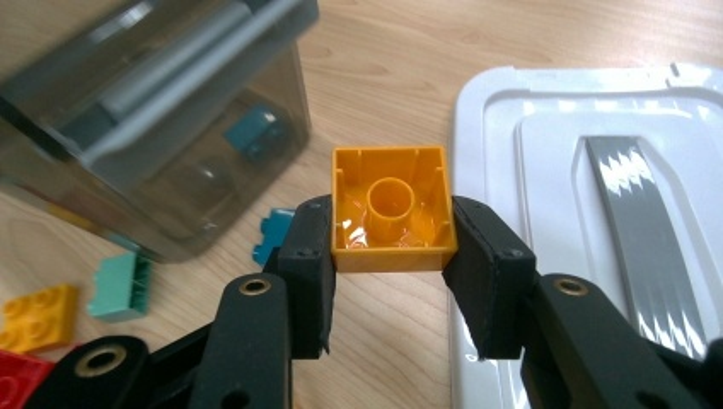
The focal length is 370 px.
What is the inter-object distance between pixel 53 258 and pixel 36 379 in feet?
0.269

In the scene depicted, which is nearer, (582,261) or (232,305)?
(232,305)

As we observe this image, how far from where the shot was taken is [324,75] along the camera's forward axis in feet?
0.886

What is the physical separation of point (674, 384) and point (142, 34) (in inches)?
5.53

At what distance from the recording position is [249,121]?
0.175m

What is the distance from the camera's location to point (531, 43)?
262mm

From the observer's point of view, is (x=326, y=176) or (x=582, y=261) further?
(x=326, y=176)

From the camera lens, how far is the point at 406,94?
0.251 metres

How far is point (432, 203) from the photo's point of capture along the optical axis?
10.7cm

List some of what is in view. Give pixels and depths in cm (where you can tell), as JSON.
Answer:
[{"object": "teal brick", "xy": [120, 287], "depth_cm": 18.7}, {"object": "orange brick", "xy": [391, 210]}, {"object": "blue brick", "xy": [275, 234]}]

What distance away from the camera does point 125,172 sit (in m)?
0.102

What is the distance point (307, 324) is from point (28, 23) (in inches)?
17.44

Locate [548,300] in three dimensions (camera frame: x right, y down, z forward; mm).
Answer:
(33, 17, 65)

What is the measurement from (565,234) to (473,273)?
0.411 ft

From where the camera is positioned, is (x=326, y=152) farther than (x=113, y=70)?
Yes

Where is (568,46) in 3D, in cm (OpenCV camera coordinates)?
(14.5, -11.0, 25.6)

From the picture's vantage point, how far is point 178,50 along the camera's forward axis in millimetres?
117

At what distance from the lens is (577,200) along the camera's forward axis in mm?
189
